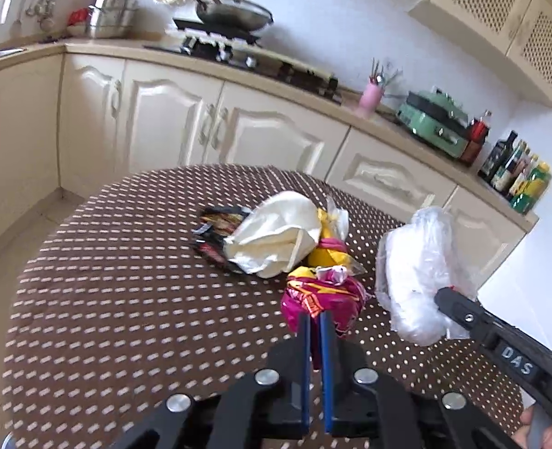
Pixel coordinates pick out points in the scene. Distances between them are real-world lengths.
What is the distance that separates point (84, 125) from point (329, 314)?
1281mm

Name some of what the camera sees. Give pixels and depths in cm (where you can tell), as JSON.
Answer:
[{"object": "yellow packet", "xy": [331, 252], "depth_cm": 26.1}, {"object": "pink wrapper", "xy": [324, 303]}, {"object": "cream paper bag", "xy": [275, 234], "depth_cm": 23.7}, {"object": "dark wrapper", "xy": [218, 236], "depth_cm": 25.8}, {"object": "table", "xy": [126, 291], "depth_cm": 19.8}]

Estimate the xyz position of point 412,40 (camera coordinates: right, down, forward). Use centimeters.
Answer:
(60.2, -88.9, 101.9)

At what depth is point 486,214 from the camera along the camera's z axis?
81.6 centimetres

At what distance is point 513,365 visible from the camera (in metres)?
0.092

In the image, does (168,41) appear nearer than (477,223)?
No

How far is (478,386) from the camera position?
210 millimetres

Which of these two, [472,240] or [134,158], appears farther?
[134,158]

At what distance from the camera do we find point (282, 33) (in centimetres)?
113.7

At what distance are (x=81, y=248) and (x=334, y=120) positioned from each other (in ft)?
2.453

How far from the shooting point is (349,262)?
0.263 meters

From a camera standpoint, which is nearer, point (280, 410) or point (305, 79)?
point (280, 410)

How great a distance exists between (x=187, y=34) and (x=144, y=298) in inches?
41.92

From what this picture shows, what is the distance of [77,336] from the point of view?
152 millimetres

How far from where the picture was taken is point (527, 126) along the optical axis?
0.903 meters

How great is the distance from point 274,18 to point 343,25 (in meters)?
0.327

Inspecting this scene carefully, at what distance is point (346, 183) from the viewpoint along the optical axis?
888 mm

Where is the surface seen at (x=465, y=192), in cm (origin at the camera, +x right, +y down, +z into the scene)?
(63.2, -12.3, 79.9)
